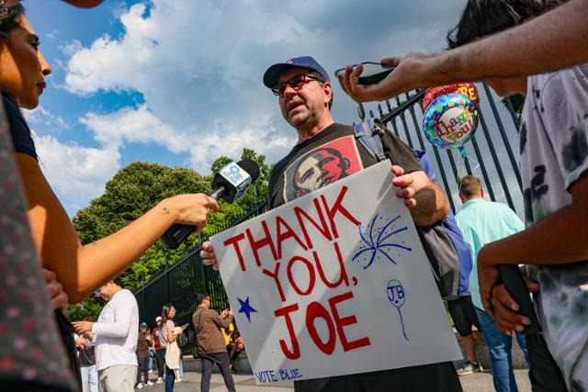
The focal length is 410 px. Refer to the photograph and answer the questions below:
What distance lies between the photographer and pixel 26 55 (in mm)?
1268

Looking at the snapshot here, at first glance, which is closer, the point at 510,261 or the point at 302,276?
the point at 510,261

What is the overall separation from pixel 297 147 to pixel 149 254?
24665 millimetres

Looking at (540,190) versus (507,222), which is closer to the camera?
(540,190)

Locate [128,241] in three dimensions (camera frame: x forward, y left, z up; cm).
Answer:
(135, 54, -15)

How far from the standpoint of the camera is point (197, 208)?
1760mm

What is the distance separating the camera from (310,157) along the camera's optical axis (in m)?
2.30

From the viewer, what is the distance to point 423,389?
175 centimetres

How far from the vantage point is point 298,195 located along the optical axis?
88.8 inches

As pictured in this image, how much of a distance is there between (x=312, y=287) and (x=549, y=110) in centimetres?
126

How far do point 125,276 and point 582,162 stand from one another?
28.0m

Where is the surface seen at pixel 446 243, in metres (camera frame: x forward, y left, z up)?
(1.90, -0.70, -0.22)

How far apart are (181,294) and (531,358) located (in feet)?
35.8

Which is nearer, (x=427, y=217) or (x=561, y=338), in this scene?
(x=561, y=338)

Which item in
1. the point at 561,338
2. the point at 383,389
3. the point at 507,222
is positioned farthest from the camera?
the point at 507,222

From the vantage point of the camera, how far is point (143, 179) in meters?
32.1

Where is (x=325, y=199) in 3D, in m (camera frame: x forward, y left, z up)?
(2.03, -0.16, -0.02)

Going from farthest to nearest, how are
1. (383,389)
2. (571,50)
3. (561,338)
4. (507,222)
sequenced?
(507,222), (383,389), (561,338), (571,50)

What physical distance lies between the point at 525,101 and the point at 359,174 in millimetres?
801

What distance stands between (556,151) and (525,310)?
48 centimetres

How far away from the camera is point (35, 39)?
1322 mm

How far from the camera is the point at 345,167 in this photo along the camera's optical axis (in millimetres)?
2160

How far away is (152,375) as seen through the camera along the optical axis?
53.0 ft
